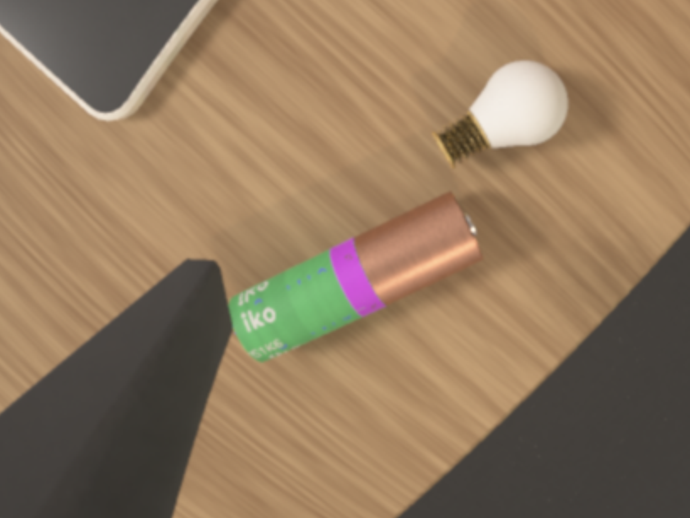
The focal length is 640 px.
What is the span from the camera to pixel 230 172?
0.19m

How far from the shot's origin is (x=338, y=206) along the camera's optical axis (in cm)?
18.5

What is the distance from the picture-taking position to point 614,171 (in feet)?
0.57

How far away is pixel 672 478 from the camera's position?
3.878 feet

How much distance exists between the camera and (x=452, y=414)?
0.20 metres

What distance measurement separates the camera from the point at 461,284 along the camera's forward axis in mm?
187

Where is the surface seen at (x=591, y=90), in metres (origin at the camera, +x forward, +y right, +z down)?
(0.170, 0.070, -0.049)

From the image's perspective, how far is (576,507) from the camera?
1.22m

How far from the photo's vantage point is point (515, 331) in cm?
18.8

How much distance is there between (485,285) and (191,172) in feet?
0.31

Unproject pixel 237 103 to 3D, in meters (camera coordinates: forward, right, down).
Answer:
(0.181, -0.032, -0.045)
